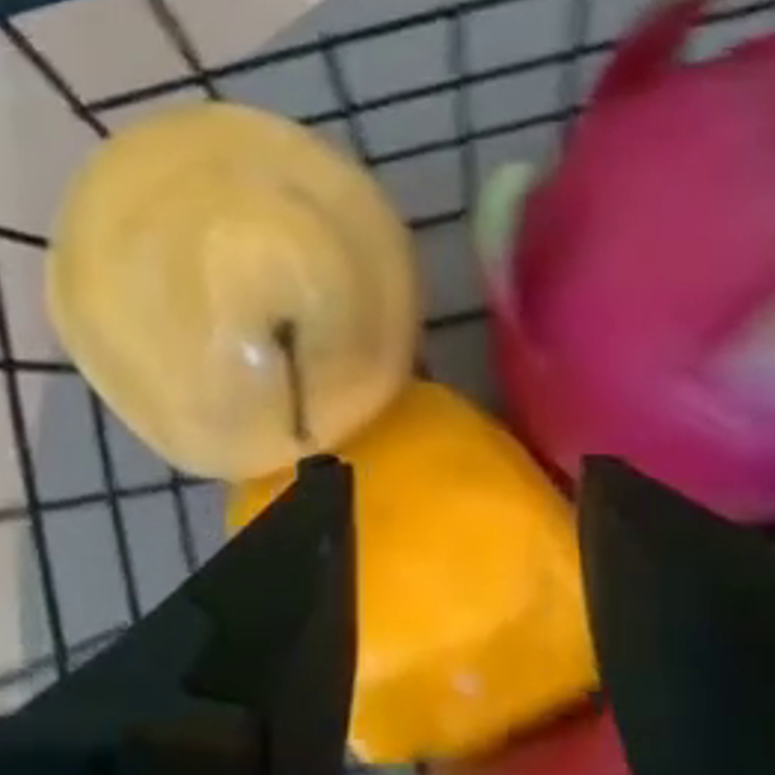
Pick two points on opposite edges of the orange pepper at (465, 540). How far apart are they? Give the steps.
Real span ≈ 7.6 cm
Endpoints: (458, 397), (476, 753)
Span in pixels = √((476 - 458)² + (753 - 397)²) = 356 px
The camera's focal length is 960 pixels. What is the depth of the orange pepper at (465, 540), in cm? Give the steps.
Distance = focal length · real span / span in pixels = 960 · 7.6 / 356 = 20.5 cm
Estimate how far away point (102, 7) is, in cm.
29.3
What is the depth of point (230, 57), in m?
0.29
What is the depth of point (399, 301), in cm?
18.8
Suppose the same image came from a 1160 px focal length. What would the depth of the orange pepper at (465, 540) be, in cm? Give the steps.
Distance = focal length · real span / span in pixels = 1160 · 7.6 / 356 = 24.8 cm
